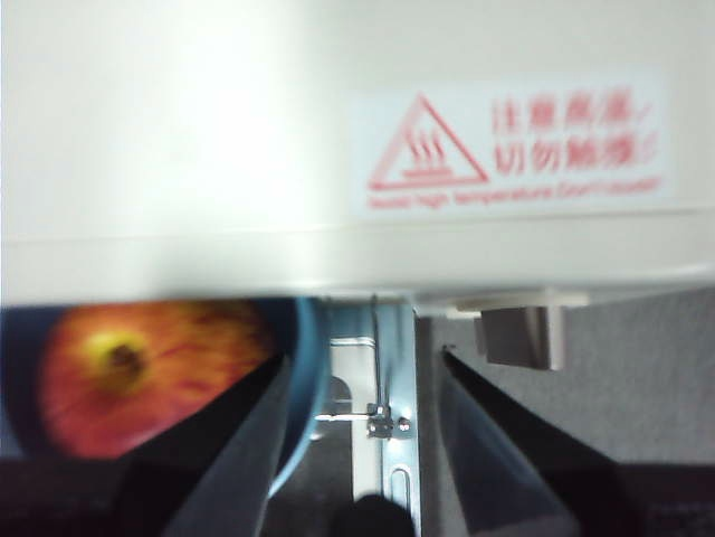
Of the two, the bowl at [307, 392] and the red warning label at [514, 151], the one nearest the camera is the red warning label.
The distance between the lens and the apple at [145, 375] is 156 millimeters.
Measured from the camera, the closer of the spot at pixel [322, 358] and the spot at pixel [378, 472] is the spot at pixel [322, 358].
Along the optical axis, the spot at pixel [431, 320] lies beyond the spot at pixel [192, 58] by 206 millimeters.
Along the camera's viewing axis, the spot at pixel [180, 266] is 98 millimeters out.
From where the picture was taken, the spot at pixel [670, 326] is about 286 millimeters away.
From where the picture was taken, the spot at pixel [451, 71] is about 91 millimeters away.
